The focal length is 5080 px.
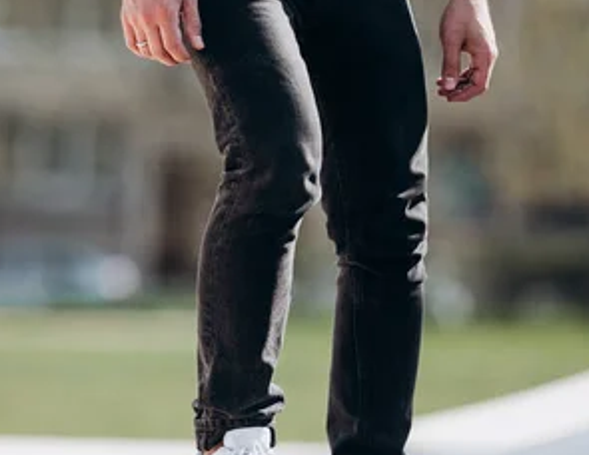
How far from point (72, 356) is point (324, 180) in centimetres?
3908

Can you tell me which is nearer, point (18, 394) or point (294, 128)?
point (294, 128)

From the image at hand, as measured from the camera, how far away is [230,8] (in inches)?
330

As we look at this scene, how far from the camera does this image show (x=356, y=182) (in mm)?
8703

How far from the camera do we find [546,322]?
2881 inches

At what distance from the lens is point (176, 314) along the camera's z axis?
75168mm

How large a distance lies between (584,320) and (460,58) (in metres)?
66.2

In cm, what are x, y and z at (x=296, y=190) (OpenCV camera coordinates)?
(0, -6, 818)

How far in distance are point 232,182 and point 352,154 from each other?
0.47 meters

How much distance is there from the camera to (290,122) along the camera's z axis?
8205 millimetres

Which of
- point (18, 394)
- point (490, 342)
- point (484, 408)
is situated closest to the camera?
point (484, 408)

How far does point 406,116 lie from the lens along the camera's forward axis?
873 centimetres

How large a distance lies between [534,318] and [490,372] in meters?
36.5

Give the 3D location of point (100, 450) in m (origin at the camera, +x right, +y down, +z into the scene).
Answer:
(-0.65, 0.75, 17.01)

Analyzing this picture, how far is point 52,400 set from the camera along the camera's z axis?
34878mm

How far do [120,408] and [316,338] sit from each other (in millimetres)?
24142

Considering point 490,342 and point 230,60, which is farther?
point 490,342

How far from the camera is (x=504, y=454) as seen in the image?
639 inches

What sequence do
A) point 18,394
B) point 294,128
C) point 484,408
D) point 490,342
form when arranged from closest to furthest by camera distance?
point 294,128 < point 484,408 < point 18,394 < point 490,342

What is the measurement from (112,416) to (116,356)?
16.7m

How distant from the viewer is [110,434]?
28193 millimetres

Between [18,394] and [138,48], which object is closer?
[138,48]

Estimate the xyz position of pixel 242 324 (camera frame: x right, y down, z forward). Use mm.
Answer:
(-85, 158, 8315)
